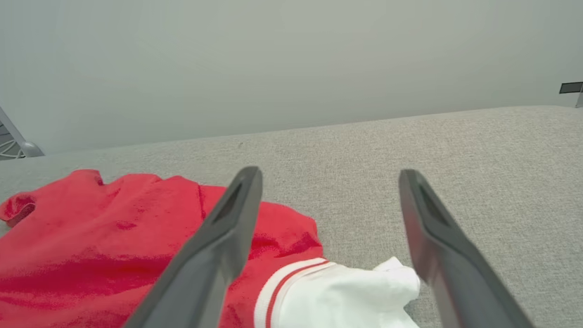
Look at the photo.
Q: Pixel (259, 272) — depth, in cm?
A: Approximately 23.3 centimeters.
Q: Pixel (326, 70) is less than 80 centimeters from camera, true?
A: Yes.
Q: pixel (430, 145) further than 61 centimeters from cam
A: No.
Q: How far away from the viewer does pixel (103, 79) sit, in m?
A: It's about 0.695 meters away.
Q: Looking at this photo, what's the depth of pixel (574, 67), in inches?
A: Approximately 21.0 inches.
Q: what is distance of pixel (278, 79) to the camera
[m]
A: That's 0.634 meters.
